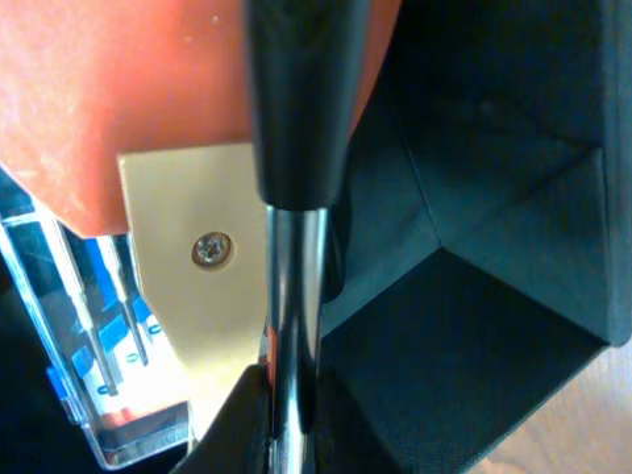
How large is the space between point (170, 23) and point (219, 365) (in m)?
0.070

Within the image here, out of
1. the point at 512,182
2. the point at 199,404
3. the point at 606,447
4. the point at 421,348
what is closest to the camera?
the point at 199,404

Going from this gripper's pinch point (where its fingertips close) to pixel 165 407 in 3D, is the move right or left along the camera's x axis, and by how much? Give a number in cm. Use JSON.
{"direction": "left", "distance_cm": 3.6}

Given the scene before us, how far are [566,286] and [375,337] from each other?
2.74 inches

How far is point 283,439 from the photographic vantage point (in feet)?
0.269

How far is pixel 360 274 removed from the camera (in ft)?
0.593

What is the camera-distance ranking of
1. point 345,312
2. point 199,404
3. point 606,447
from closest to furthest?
point 199,404 → point 345,312 → point 606,447

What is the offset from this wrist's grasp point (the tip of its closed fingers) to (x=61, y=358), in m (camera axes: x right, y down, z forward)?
(-0.059, -0.003, 0.010)

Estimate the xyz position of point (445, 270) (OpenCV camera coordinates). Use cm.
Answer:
(5.5, 1.4, 18.3)

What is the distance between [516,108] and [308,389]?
0.282ft

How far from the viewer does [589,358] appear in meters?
0.135

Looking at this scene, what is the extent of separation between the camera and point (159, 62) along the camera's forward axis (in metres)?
0.068

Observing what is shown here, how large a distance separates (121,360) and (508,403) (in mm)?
114

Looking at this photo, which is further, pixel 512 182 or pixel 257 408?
pixel 512 182

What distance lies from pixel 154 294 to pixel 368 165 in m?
0.100

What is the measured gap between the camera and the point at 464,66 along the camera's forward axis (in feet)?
0.384

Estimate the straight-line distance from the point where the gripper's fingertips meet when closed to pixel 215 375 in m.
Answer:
0.019

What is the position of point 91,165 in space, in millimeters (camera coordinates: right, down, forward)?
(-39, -12, 72)

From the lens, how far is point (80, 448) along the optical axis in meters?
0.147

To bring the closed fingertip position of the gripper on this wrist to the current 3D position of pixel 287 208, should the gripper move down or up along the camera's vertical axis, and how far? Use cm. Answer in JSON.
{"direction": "up", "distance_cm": 3.8}

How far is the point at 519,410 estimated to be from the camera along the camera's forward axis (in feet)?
0.430

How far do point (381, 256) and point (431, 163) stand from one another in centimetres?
4.4

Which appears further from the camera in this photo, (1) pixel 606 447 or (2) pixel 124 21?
(1) pixel 606 447

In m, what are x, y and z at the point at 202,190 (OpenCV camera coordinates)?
(-0.021, -0.008, 0.077)

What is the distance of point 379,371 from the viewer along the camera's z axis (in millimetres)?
159

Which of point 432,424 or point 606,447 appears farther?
point 606,447

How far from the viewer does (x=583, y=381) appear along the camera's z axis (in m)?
0.341
